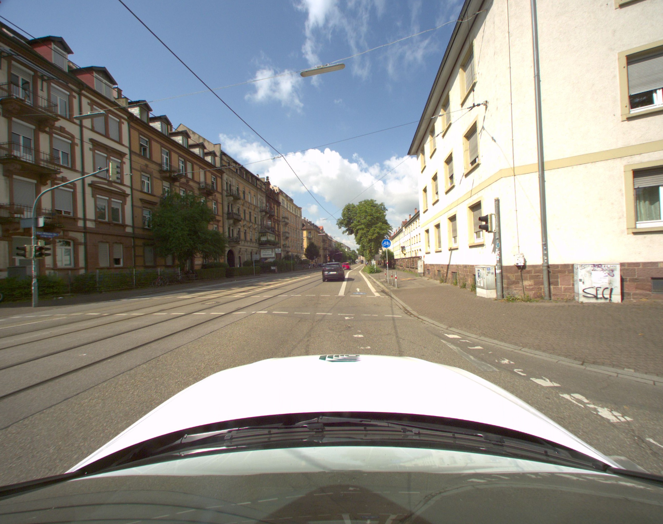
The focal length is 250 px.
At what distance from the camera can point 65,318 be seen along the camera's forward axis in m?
8.18

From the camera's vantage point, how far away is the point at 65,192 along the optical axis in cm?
1830

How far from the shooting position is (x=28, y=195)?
16.2 metres

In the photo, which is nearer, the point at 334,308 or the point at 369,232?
the point at 334,308

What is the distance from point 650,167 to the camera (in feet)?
21.3

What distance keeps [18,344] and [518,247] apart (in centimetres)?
1305

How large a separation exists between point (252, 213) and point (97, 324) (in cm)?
4317

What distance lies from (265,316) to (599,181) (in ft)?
33.1

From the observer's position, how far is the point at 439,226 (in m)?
15.4

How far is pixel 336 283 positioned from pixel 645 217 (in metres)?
13.8

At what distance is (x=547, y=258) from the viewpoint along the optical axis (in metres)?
7.46

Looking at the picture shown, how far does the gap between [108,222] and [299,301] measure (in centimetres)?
2135

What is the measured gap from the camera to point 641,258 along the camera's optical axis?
6543 mm

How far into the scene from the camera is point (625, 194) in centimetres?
665

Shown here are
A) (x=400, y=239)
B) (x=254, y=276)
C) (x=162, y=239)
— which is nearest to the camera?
(x=162, y=239)

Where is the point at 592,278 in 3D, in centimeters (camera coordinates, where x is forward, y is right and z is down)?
(669, 691, 49)

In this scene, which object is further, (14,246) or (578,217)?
(14,246)

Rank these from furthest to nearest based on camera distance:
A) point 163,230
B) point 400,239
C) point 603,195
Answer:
point 400,239
point 163,230
point 603,195

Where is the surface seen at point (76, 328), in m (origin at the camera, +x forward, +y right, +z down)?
(6.77, -7.08, 1.82)

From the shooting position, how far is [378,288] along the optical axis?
14.3m

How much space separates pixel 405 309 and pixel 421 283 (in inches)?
252

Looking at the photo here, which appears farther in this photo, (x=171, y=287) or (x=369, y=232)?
(x=369, y=232)

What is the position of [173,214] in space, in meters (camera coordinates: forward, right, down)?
(22.67, -14.89, -4.16)
